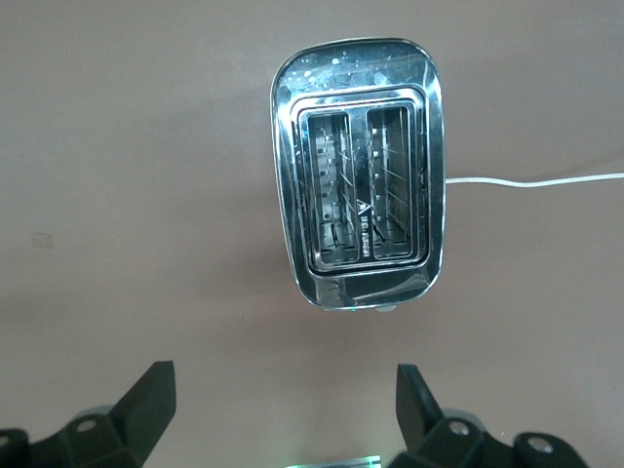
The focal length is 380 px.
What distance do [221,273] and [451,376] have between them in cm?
40.9

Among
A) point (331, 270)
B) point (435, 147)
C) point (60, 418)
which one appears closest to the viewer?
point (435, 147)

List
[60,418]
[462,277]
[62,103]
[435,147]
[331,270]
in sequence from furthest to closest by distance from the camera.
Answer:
[60,418] > [462,277] > [62,103] > [331,270] > [435,147]

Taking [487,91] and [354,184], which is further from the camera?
[487,91]

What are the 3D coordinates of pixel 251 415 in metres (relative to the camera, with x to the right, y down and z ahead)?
(-0.107, 0.303, 0.631)

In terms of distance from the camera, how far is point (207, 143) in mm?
508

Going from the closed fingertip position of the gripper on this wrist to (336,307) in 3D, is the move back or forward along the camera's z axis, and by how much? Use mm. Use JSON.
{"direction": "forward", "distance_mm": 214}

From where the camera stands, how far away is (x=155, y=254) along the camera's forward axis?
0.549 meters

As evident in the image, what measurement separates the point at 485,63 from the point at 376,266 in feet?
1.067

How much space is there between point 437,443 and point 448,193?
0.476 meters

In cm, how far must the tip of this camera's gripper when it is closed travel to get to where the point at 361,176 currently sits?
21.8

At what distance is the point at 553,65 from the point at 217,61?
43.7 cm

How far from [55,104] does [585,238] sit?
2.516 feet

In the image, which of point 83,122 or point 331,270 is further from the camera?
point 83,122

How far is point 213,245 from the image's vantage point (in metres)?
0.547

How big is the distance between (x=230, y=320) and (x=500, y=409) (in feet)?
1.579

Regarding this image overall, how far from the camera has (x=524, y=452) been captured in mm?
95

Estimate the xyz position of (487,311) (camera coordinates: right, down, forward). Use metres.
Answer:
(0.271, 0.119, 0.587)

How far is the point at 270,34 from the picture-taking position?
47.3cm

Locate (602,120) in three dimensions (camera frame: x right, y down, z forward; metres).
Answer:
(0.393, -0.157, 0.511)

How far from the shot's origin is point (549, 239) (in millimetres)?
556

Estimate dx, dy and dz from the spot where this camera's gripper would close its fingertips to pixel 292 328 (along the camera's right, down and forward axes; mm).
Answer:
(-23, 84, 424)

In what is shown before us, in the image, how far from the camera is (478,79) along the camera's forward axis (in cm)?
49.3

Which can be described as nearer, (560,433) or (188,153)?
(188,153)

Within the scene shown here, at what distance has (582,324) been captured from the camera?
1.959 feet

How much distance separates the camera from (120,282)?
558 mm

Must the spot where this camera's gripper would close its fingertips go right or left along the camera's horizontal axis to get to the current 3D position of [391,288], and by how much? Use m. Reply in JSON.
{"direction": "right", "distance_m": 0.087}
